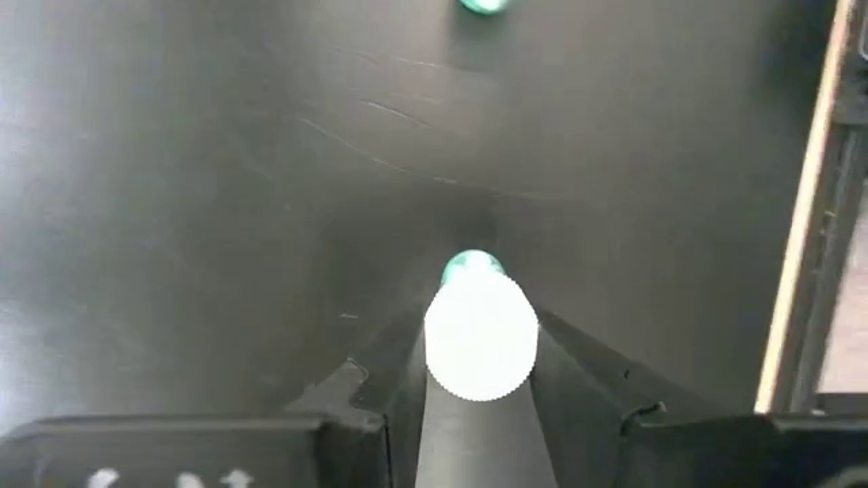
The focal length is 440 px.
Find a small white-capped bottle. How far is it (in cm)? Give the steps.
Pixel: (480, 317)
Edges: (425, 326), (537, 326)
Size in the image = 537 - 425 = 112 px
Real size ~ 2.3 cm
Depth = focal length * real size / size in the image = 440 * 2.3 / 112 = 9.0 cm
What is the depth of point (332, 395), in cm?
6.3
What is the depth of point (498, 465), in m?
0.189
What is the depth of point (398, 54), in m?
0.163
